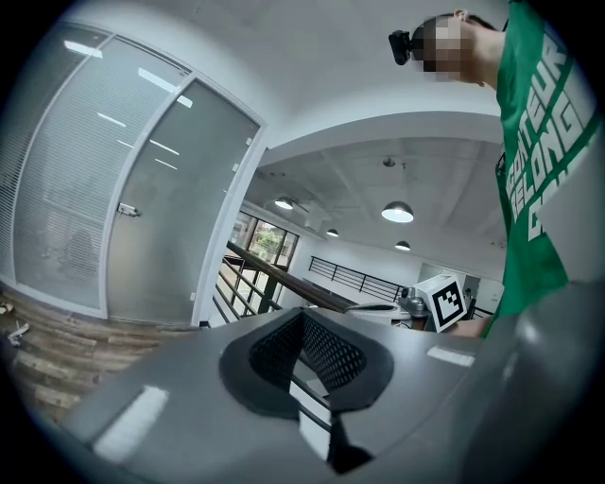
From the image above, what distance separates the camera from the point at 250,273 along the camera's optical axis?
5.618 meters

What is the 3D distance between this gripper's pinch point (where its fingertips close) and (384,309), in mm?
185

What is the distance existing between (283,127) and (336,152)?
1787 millimetres

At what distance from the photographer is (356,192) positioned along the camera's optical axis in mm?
4040

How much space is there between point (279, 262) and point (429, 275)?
6727mm

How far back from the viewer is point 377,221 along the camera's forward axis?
5626 millimetres

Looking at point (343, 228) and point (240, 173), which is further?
point (343, 228)

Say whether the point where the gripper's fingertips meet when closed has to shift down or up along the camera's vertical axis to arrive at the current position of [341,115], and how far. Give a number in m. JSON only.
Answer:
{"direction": "up", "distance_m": 1.045}

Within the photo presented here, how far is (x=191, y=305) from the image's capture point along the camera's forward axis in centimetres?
116.7

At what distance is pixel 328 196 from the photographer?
502.0 cm

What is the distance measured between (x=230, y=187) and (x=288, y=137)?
2.555 ft

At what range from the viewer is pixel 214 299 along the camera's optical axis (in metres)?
1.511

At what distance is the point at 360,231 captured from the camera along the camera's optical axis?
6.028 meters

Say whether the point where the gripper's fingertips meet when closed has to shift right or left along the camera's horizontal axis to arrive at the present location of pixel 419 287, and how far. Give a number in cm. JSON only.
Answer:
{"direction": "right", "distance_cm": 19.4}

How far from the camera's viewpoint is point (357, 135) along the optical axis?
0.925 meters

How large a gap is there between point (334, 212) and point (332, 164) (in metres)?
2.992

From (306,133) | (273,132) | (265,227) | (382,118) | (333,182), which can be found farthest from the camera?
(265,227)

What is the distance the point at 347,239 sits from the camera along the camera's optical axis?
20.978ft

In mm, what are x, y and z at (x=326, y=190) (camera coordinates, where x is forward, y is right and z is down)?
(4672, 801, -1642)

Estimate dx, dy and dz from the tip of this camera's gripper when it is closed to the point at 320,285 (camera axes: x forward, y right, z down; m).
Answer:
(6.674, 0.872, 2.284)

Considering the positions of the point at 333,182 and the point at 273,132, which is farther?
the point at 333,182

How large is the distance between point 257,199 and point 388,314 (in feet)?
16.120

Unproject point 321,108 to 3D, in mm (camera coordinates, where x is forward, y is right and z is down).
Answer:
(1148, 192, -1335)

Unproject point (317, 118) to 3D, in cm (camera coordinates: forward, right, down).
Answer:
(110.7, 13.3, -113.4)

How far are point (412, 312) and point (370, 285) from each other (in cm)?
641.6

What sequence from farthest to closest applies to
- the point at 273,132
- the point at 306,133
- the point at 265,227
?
the point at 265,227, the point at 273,132, the point at 306,133

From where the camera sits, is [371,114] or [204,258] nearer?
[371,114]
